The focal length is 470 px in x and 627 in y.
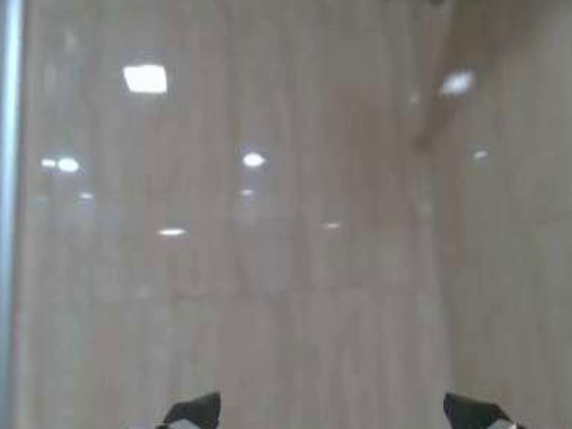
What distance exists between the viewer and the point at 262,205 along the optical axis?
4.094ft

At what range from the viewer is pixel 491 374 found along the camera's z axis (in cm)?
102.6

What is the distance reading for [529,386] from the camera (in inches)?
35.44

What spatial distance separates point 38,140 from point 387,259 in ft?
3.02

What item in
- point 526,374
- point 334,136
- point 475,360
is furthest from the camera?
point 334,136

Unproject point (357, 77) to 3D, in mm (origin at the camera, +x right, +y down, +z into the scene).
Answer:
(210, -299, 1373)

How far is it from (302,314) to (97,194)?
56.0cm

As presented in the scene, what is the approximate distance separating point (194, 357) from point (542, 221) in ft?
2.64

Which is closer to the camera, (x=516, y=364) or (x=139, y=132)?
(x=516, y=364)

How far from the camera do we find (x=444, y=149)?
1.25m

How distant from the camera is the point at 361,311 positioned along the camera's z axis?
4.032ft

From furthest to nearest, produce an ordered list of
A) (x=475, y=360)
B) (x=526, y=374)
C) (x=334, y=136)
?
(x=334, y=136), (x=475, y=360), (x=526, y=374)

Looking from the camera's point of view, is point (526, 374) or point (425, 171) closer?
point (526, 374)

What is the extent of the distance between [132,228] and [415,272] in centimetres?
75.0

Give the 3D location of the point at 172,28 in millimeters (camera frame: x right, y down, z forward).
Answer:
(-307, -380, 1316)

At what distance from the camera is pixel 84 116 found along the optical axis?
122.5 cm

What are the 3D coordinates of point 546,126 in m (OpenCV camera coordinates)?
(0.493, -0.125, 0.865)

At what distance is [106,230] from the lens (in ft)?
3.85

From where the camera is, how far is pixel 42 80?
48.40 inches

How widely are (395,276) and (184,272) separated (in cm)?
55.8

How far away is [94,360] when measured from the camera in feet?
3.62

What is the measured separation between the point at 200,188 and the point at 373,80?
557 mm

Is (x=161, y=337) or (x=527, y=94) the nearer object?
(x=527, y=94)
